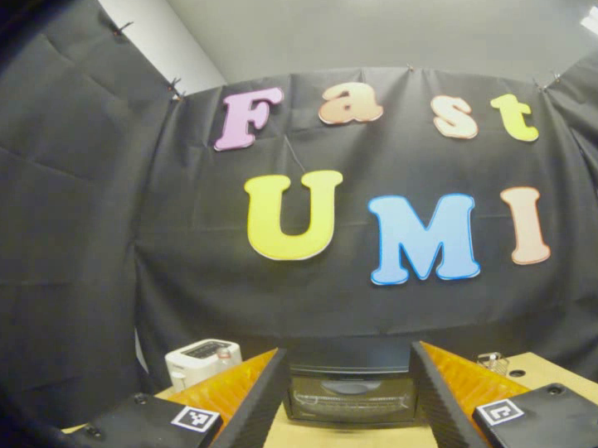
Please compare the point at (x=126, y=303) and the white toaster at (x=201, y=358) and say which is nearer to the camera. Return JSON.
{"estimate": "white toaster at (x=201, y=358)"}
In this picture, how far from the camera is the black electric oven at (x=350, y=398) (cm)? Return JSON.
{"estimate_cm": 43.6}
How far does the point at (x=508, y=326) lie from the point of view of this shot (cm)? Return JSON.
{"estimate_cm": 62.3}
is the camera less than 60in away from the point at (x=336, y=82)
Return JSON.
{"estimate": true}
